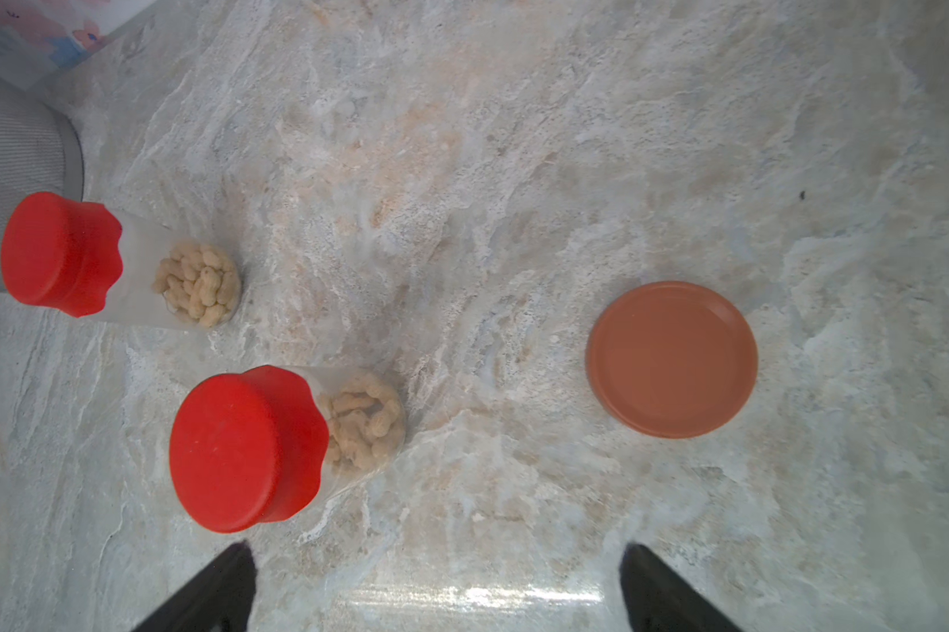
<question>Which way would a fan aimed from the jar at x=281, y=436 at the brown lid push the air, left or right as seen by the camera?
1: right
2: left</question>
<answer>1</answer>
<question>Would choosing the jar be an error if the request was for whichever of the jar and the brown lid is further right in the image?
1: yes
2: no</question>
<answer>1</answer>
